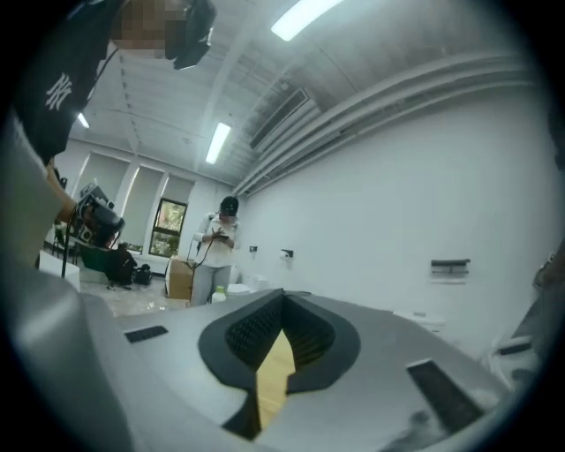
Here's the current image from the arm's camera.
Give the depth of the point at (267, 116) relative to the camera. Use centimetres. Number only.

165

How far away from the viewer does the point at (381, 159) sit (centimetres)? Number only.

106

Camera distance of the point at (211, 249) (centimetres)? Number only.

115

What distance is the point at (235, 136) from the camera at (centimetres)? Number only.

210

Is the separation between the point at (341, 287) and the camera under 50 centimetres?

No.

